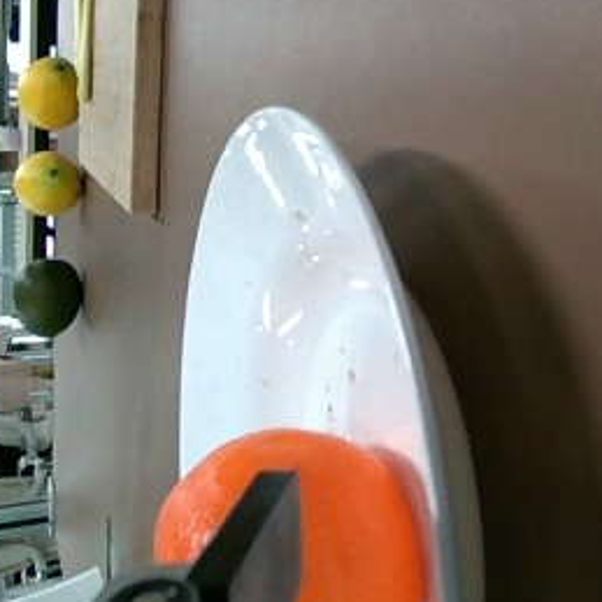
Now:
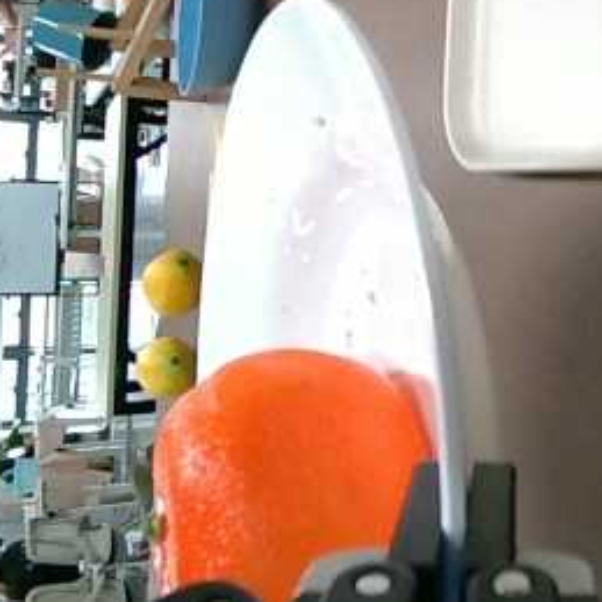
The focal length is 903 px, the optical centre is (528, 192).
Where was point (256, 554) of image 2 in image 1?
out of view
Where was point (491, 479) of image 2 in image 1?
on the gripper
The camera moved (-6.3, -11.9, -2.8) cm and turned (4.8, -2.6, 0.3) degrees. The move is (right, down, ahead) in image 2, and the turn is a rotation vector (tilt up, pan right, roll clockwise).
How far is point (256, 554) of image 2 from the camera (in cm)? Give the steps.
Same point in image 1: out of view, so can't triangulate
Depth ~ 16.8 cm
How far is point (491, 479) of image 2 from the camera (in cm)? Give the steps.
Same point in image 1: it moves with the camera, so can't triangulate
Depth ~ 15.0 cm
